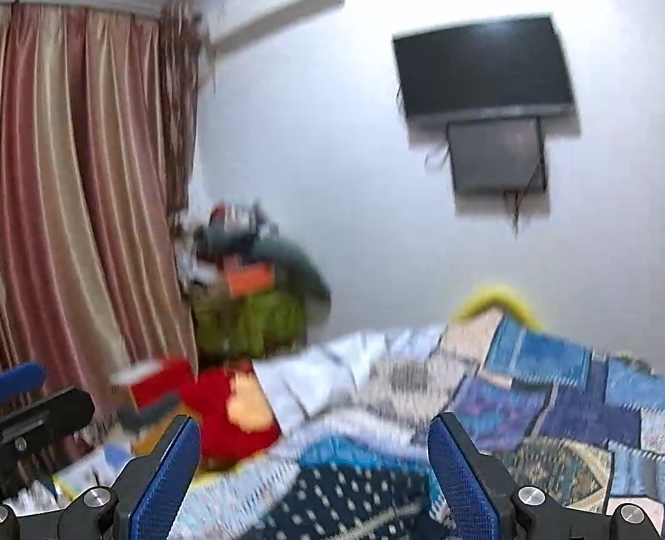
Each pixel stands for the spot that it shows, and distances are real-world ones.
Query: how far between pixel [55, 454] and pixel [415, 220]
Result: 2.01 m
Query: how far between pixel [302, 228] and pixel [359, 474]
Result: 1.65 m
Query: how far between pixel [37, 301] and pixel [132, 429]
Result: 0.85 m
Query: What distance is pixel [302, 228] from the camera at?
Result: 2.04 m
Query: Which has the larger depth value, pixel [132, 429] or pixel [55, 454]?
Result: pixel [55, 454]
